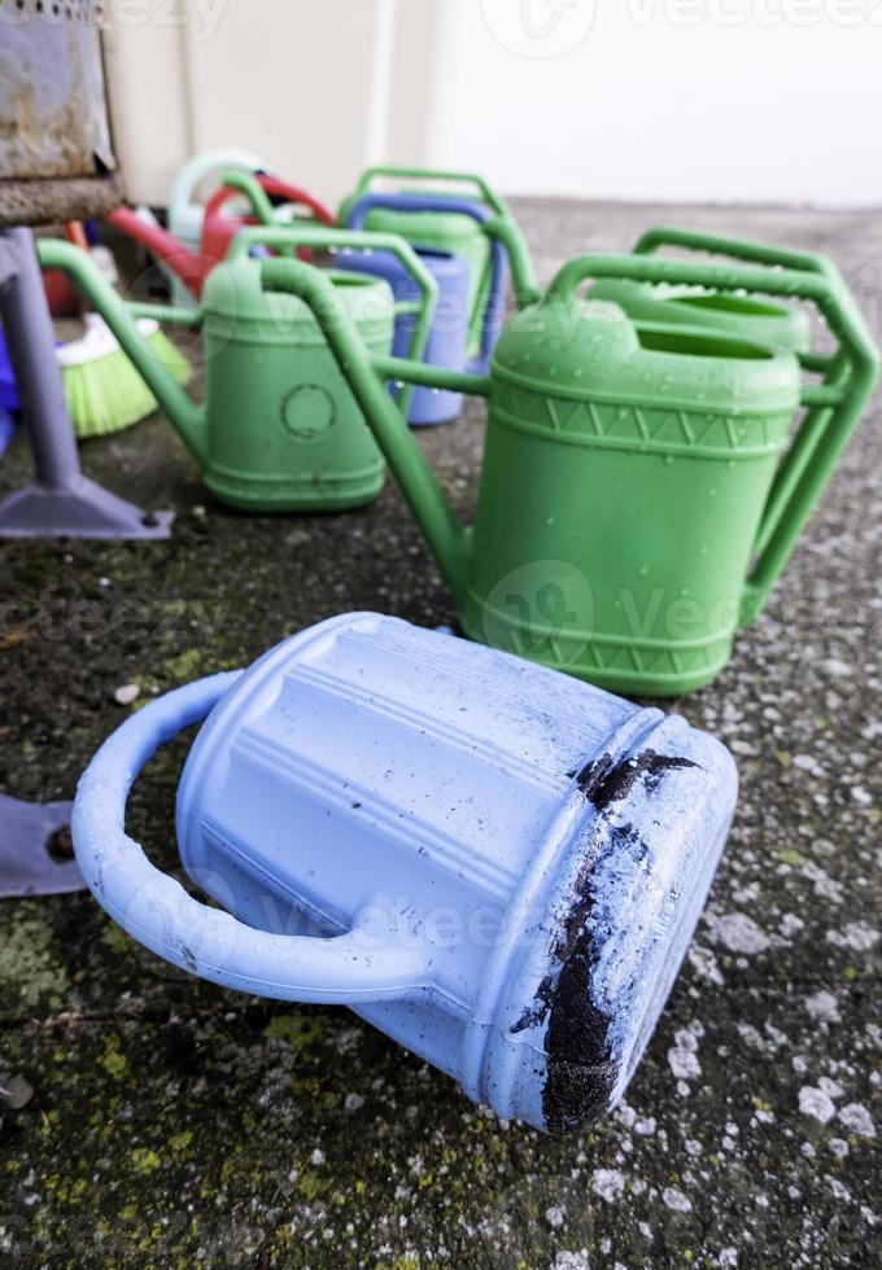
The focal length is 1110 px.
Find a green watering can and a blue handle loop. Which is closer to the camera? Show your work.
Green watering can: at (271, 372), depth ≈ 116.3 cm
Blue handle loop: at (204, 924), depth ≈ 57.7 cm
Depths: 57.7 < 116.3
Closer to the camera: blue handle loop
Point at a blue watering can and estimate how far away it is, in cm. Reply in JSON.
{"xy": [431, 852], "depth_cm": 60.1}
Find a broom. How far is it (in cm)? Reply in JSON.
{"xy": [110, 367], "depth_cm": 144.1}
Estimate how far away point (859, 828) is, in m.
0.90
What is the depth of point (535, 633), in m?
0.95
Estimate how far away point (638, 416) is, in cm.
86.3
